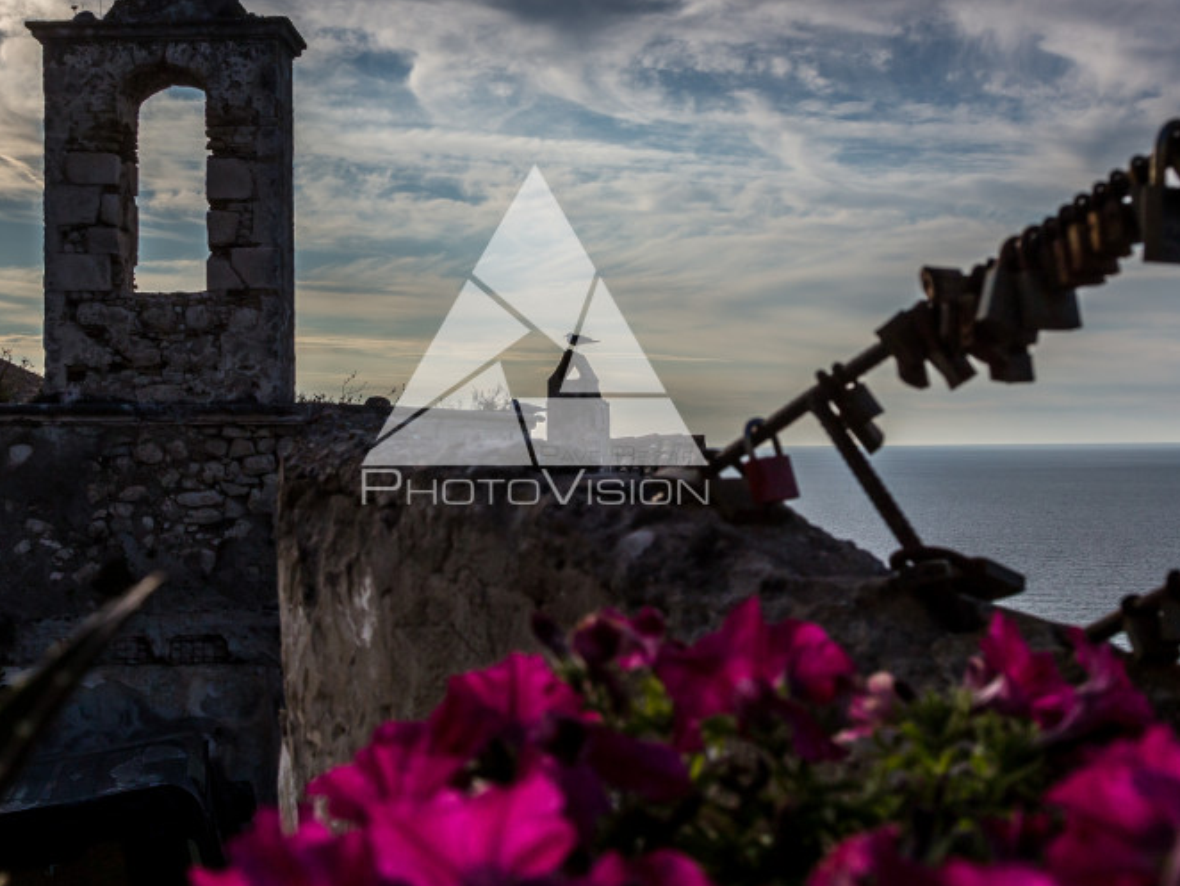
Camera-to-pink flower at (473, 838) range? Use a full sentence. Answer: The pink flower at (473, 838) is at a depth of 45.4 centimeters.
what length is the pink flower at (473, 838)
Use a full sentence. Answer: The estimated length of the pink flower at (473, 838) is 6.6 centimeters.
